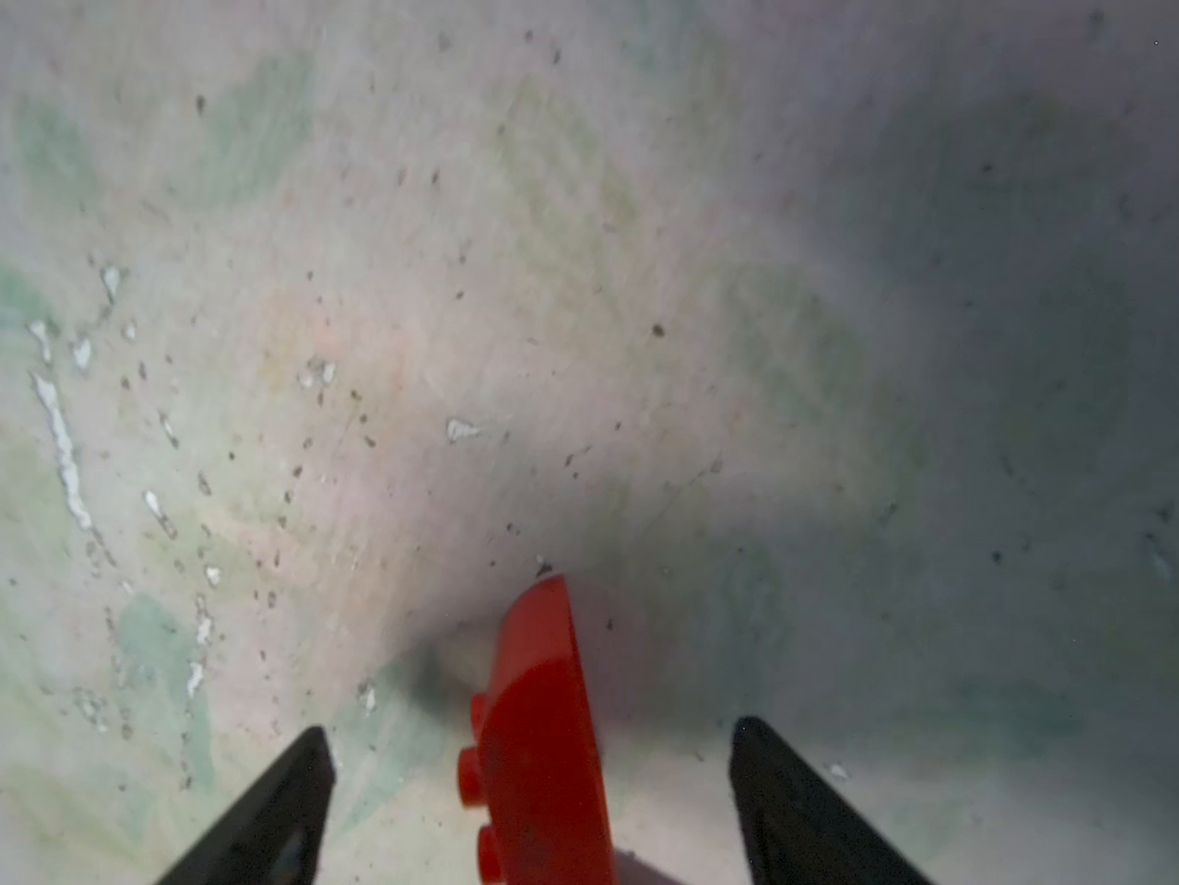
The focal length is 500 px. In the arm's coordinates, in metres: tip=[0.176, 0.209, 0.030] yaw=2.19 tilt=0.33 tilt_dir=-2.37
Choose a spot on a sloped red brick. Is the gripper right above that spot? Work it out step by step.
Sloped red brick: pixel (540, 765)
Spot straight below the gripper: (522, 740)
Offset right in the picture ≈ 0.004 m
Offset up in the picture ≈ 0.003 m
Picture right, in the arm's axes = (cos(yaw), sin(yaw)) = (cos(2.19), sin(2.19)) = (-0.580, 0.814)
Picture up, in the arm's axes = (-sin(yaw), cos(yaw)) = (-0.814, -0.580)
Move = offset right · picture right + offset up · picture up = 0.004 · (-0.580, 0.814) + 0.003 · (-0.814, -0.580) = (-0.005, 0.002) m
Goal = tip + move = (0.176, 0.209) + (-0.005, 0.002) = (0.171, 0.211) m
Distance to move = √((-0.005)² + 0.002²) = 0.005 m
Lined up (within 0.02 m)? 0.005 < 0.02, so yes
